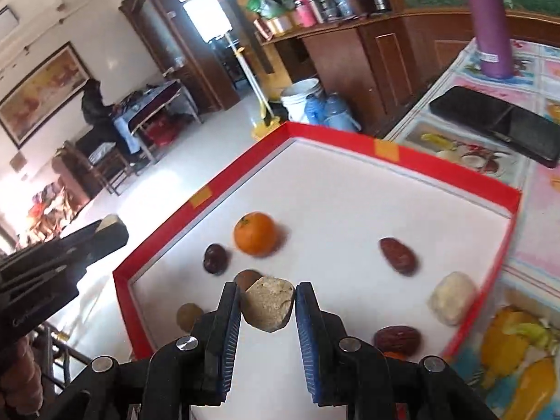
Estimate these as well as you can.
**Question:** Does the width of the orange seen at (255, 233) fall short of 50 millimetres?
A. No
B. Yes
**Answer:** B

**Question:** Going from the orange seen at (255, 233) to the brown round fruit seen at (189, 313), what are the camera-frame left/right, up/down and forward/back distances?
A. 48 millimetres to the right; 59 millimetres down; 18 millimetres back
B. 48 millimetres to the right; 59 millimetres up; 18 millimetres back
C. 48 millimetres to the left; 59 millimetres down; 18 millimetres back
D. 48 millimetres to the left; 59 millimetres up; 18 millimetres back
**Answer:** C

